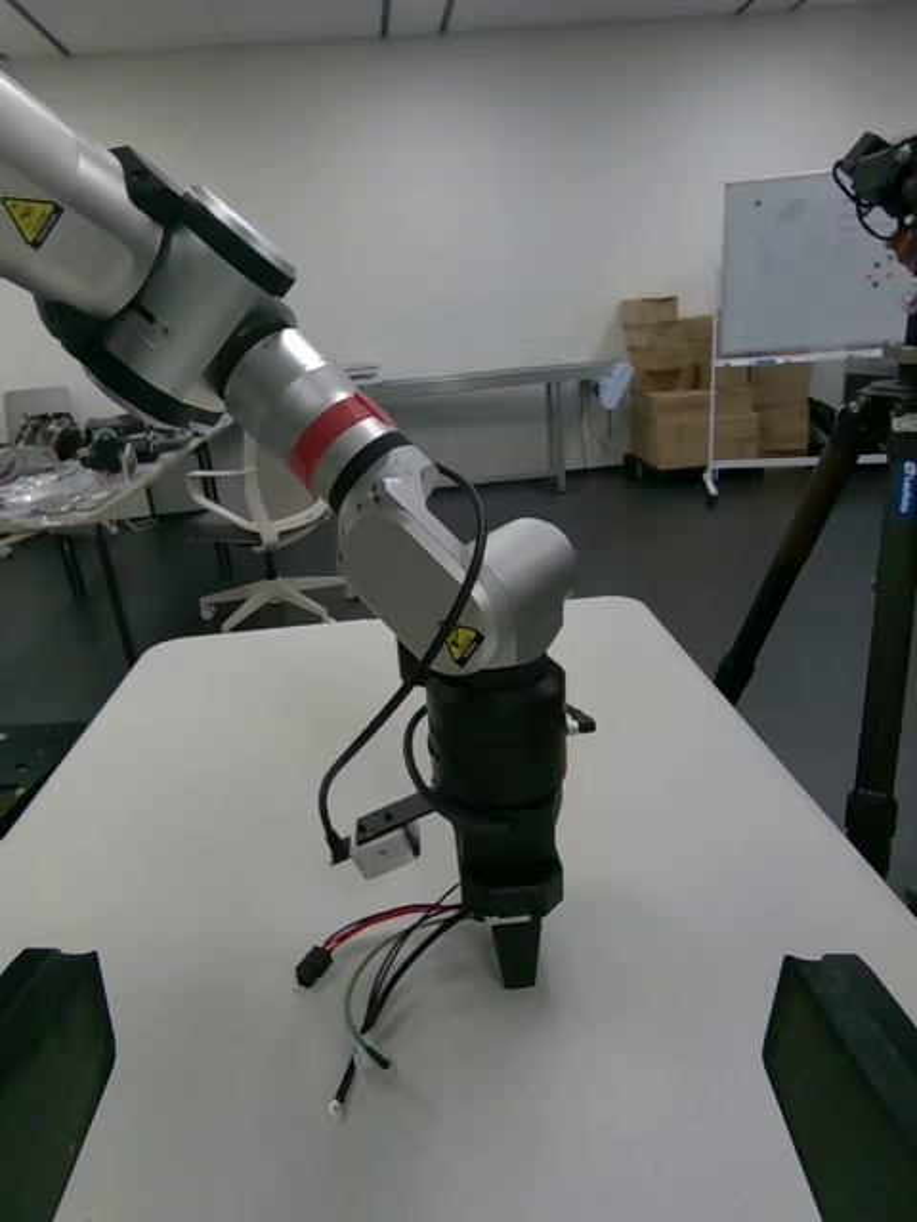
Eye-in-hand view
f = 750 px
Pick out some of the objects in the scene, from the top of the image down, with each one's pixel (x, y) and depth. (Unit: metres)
whiteboard: [801, 272]; 4.228 m
cardboard box: [650, 310]; 4.843 m
cardboard box: [698, 331]; 4.891 m
cardboard box: [660, 335]; 4.897 m
cardboard box: [700, 354]; 4.940 m
cardboard box: [660, 358]; 4.952 m
long grey table: [553, 377]; 4.961 m
cardboard box: [684, 377]; 5.024 m
cardboard box: [730, 379]; 4.782 m
cardboard box: [788, 382]; 4.865 m
cardboard box: [667, 405]; 4.838 m
cardboard box: [784, 428]; 4.962 m
cardboard box: [681, 442]; 4.911 m
cluttered desk: [63, 480]; 2.824 m
white office chair: [281, 510]; 2.980 m

